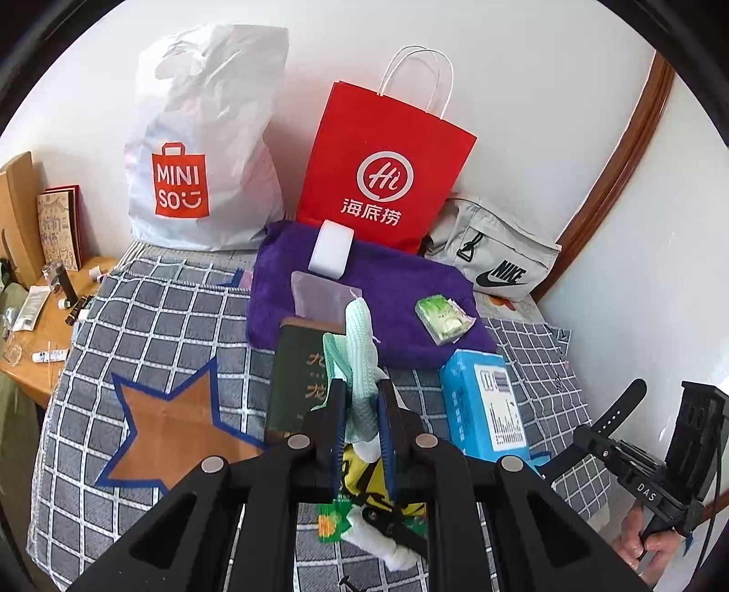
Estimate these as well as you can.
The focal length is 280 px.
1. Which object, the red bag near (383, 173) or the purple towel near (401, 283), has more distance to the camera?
purple towel
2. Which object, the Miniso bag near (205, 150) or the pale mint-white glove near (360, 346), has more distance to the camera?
Miniso bag
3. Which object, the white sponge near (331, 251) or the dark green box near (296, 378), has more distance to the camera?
white sponge
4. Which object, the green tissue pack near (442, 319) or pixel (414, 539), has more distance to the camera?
green tissue pack near (442, 319)
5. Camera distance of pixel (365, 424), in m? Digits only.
0.112
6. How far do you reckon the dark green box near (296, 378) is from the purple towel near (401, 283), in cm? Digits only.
29.1
